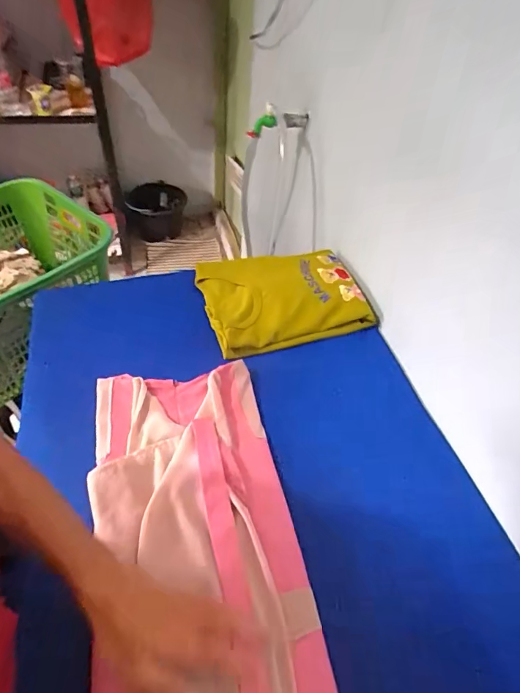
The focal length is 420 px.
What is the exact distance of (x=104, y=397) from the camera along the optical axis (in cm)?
69.5

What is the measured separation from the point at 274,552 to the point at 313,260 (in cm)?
61.1

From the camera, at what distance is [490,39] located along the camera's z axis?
800 millimetres

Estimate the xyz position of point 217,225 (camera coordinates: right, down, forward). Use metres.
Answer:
(-0.247, -0.706, 2.460)

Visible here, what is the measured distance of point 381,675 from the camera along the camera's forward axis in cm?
63.4

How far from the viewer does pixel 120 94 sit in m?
1.874

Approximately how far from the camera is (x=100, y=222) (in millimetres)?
1049

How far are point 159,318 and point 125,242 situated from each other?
1.428 m

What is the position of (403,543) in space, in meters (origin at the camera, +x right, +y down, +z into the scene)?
(0.253, 0.346, 0.738)

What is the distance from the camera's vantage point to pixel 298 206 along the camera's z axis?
145.9 centimetres

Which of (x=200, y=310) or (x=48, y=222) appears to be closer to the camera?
(x=200, y=310)

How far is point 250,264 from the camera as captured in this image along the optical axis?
2.837ft

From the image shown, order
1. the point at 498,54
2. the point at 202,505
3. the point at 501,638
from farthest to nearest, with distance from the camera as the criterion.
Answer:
the point at 498,54, the point at 501,638, the point at 202,505

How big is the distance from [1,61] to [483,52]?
1.469m

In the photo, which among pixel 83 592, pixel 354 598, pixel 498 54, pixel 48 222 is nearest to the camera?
pixel 83 592

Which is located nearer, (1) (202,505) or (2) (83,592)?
(2) (83,592)

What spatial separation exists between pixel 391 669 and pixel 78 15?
1.950 meters

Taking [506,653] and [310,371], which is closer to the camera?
[506,653]

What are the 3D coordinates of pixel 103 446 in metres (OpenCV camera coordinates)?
(-0.237, 0.151, 0.636)

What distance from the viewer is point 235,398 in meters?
0.713

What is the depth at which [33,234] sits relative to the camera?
1167 mm

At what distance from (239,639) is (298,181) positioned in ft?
4.022

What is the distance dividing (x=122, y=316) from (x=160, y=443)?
0.418 metres
